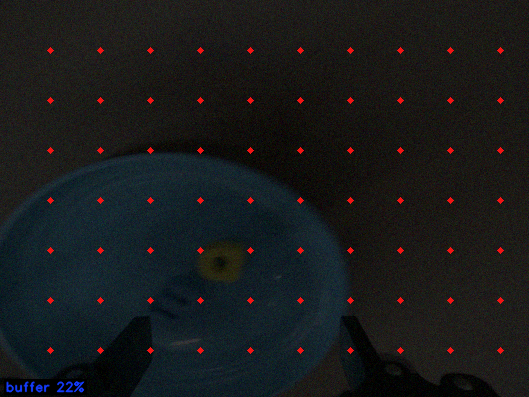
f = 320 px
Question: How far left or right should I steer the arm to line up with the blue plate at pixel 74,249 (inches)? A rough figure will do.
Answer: left: 4 inches

